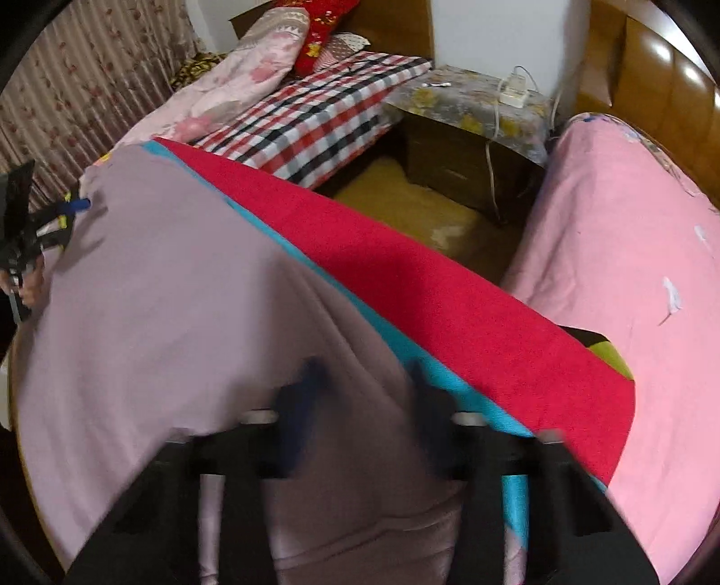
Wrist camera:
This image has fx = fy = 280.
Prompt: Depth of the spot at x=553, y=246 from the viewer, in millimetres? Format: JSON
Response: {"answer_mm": 296}

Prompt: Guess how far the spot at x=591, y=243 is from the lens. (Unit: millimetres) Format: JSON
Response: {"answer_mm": 260}

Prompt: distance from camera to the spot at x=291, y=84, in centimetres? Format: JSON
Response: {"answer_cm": 79.7}

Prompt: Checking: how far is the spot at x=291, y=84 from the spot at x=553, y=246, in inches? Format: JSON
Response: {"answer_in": 40.7}

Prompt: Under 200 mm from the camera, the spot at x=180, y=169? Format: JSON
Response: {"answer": false}

